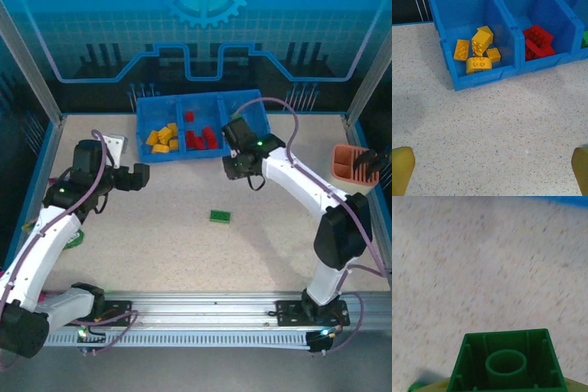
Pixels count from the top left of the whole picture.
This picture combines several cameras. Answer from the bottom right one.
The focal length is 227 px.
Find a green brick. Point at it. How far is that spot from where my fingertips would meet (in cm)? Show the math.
Where the fingertips would meet: pixel (503, 385), depth ≈ 9.3 cm
Green brick: pixel (506, 377), depth ≈ 8.0 cm
Ahead = object depth - fingertip depth = 8.0 - 9.3 = -1.3 cm
Right of the fingertips ≈ 0.1 cm
Down from the fingertips ≈ -0.8 cm
Straight-line distance = sqrt(ahead^2 + right^2 + down^2) = sqrt((-1.3)^2 + 0.1^2 + (-0.8)^2) = 1.5 cm
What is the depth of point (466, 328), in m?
0.250
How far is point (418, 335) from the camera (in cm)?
24.8
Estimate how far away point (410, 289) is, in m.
0.250
